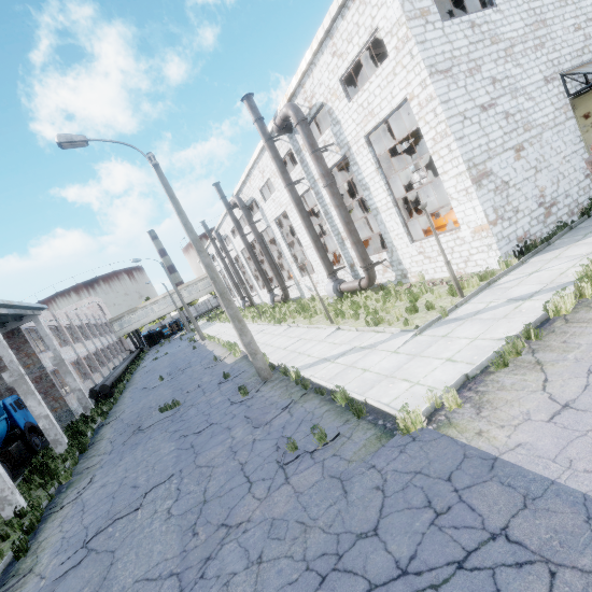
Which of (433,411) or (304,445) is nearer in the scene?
(433,411)

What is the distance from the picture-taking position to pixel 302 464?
6616 millimetres

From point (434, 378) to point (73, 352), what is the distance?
33.8 meters

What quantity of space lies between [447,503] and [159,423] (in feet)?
41.1

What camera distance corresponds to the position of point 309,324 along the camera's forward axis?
18.3m

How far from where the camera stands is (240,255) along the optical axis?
41.2 metres

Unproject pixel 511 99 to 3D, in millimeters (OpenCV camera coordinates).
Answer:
(7855, -7129, 12795)

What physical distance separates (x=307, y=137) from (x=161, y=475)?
49.7 ft

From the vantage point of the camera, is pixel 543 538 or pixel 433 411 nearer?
pixel 543 538

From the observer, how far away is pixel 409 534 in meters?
4.17

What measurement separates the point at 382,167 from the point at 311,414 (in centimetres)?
1156

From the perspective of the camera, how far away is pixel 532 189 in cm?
1290

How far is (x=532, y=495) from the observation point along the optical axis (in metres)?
3.93

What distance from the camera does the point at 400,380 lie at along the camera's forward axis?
7.98 metres

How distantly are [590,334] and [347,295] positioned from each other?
1410 centimetres

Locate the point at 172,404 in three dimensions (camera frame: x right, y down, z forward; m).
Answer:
(-5.49, 4.84, 15.17)

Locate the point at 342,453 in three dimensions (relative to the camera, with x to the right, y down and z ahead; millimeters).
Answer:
(871, 2956, 6351)

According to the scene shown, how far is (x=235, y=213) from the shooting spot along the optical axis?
35.5 m

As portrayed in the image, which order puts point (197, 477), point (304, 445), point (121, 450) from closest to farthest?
1. point (304, 445)
2. point (197, 477)
3. point (121, 450)

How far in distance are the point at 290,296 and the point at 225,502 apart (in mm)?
26632

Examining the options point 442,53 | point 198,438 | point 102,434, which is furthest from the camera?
point 102,434

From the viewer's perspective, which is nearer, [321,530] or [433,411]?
[321,530]

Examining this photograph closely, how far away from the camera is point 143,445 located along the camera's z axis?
12.3 meters
